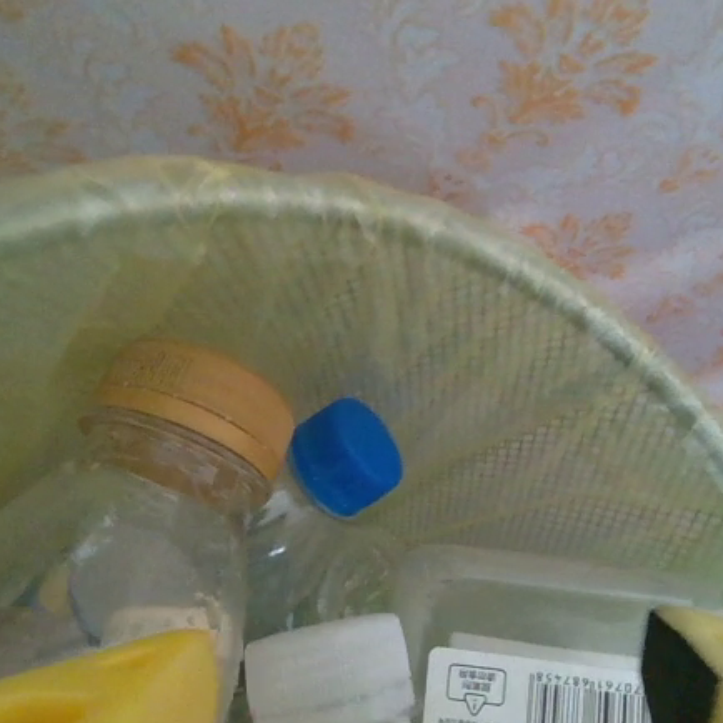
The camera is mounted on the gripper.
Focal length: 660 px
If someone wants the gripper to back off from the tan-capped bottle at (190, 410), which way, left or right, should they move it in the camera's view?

right

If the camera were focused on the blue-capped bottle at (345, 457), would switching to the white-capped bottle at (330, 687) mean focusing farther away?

no

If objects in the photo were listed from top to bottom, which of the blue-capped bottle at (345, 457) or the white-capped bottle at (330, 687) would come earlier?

the blue-capped bottle

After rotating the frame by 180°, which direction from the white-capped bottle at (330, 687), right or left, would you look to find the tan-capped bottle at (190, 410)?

right

